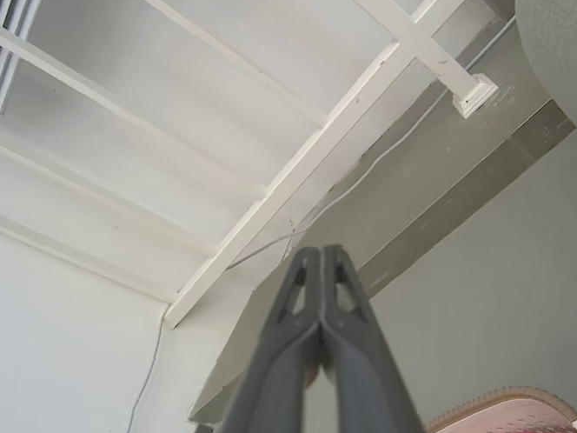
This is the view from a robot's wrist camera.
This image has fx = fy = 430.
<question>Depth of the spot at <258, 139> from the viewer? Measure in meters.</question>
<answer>1.063</answer>
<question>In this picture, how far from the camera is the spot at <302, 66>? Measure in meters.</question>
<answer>0.960</answer>
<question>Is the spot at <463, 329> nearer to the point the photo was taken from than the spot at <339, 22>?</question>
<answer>Yes.</answer>
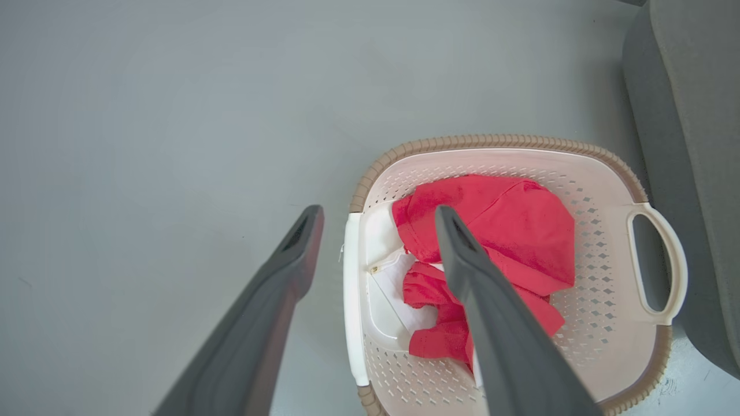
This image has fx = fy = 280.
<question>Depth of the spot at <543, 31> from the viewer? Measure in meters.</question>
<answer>0.458</answer>
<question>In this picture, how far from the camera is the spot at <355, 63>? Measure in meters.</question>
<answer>0.383</answer>
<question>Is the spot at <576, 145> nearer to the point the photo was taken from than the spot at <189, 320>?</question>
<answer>Yes.</answer>
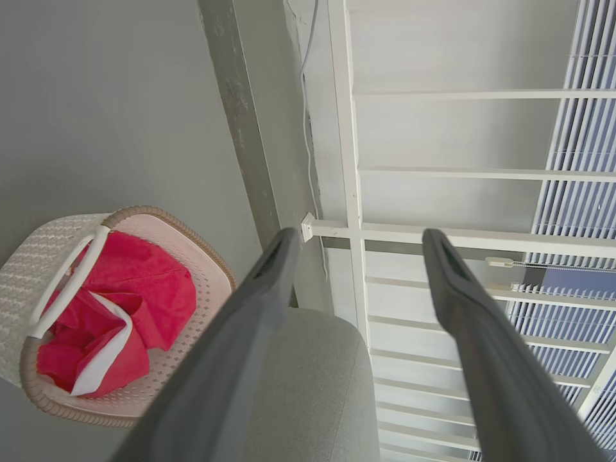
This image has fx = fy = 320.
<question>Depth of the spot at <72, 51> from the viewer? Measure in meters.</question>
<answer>0.426</answer>
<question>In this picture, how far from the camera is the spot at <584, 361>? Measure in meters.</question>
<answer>1.000</answer>
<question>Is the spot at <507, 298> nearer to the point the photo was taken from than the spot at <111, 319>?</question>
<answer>No.</answer>
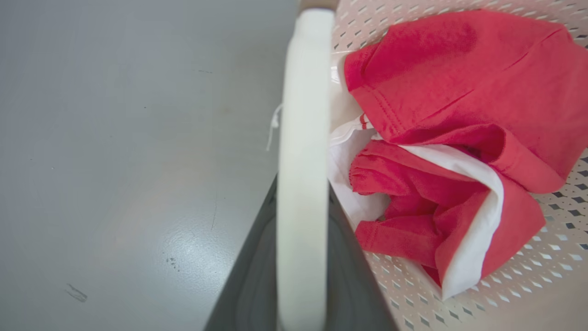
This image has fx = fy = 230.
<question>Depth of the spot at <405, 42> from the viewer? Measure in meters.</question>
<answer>0.141</answer>
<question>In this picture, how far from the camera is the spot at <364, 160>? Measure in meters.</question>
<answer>0.169</answer>
